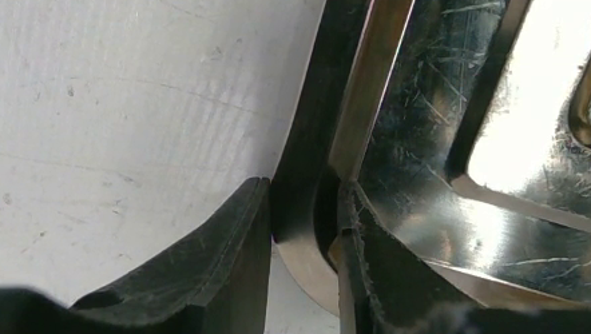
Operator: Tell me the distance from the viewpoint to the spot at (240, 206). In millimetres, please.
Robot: 121 millimetres or so.
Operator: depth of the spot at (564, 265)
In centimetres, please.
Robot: I'd estimate 14.7 centimetres.
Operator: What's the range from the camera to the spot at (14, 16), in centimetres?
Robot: It's about 14.4 centimetres away.
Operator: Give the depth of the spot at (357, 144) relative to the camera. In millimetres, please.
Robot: 144 millimetres or so.
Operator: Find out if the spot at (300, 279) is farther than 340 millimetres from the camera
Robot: no
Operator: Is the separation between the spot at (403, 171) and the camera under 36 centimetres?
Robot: yes
